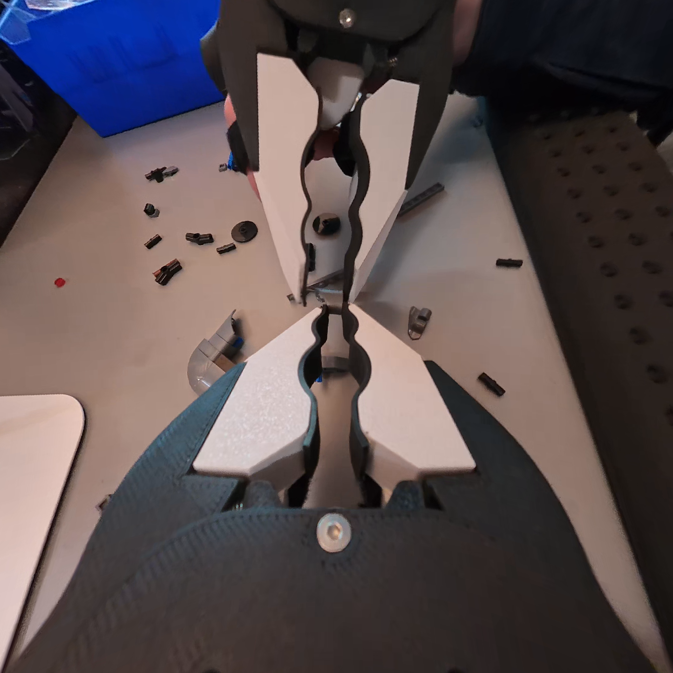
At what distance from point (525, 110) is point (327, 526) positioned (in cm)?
33.7

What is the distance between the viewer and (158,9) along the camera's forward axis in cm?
26.9

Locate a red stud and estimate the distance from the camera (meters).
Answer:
(59,282), 0.262 meters

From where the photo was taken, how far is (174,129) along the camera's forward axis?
0.343 metres

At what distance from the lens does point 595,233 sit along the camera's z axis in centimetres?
18.3

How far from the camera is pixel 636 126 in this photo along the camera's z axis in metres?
0.216

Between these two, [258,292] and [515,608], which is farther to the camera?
[258,292]

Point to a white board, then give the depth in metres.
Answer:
(33, 473), 0.191 metres

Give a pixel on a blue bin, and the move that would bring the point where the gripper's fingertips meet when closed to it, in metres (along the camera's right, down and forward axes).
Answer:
(116, 65), offset (-0.232, -0.270, 0.146)

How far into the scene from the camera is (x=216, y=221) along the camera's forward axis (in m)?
0.268

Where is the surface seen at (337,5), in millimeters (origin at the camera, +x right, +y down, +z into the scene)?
(0, -124, 106)

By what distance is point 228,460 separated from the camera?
0.065 meters

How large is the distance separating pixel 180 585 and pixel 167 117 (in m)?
0.480

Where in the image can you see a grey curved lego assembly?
(213,355)

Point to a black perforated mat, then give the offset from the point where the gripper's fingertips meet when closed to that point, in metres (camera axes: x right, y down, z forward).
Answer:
(600, 255), offset (0.165, -0.035, 0.025)

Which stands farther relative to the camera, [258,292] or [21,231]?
[21,231]

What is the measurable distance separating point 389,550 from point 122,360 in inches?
9.80

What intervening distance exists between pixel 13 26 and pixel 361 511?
0.521 metres

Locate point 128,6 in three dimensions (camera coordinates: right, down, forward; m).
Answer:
(-0.193, -0.307, 0.262)

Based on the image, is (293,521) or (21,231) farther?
(21,231)

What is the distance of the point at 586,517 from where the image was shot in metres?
0.143

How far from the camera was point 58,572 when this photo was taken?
168 millimetres
